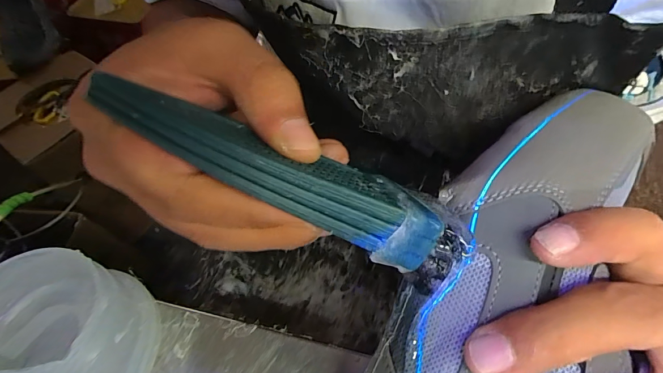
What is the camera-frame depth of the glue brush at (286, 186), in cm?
11.7
